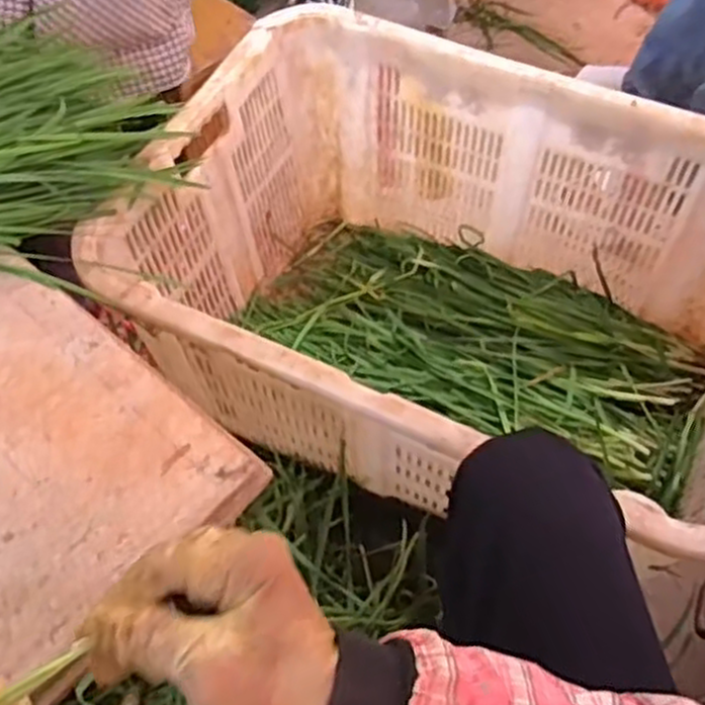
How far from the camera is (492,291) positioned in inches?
40.46

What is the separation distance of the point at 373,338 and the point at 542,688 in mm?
629

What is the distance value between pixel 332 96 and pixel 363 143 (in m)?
0.078

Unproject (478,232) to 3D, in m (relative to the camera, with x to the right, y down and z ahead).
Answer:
(0.180, -0.174, 1.074)

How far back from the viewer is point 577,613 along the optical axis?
50.5 cm

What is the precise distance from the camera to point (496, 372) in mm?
905

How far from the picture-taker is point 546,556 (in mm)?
512

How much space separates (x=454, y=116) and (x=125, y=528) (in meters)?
0.628

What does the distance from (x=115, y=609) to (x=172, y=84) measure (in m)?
0.836

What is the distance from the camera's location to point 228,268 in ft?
3.311

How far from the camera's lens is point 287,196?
108.8cm

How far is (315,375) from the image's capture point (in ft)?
2.156

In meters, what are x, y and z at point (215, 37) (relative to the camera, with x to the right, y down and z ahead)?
(-0.194, -0.454, 1.084)

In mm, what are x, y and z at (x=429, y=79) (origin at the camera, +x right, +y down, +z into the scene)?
(94, -331, 904)

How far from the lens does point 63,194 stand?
0.713 metres

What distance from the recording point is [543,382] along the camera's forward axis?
2.923 ft

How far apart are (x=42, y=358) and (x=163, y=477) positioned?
0.490 ft
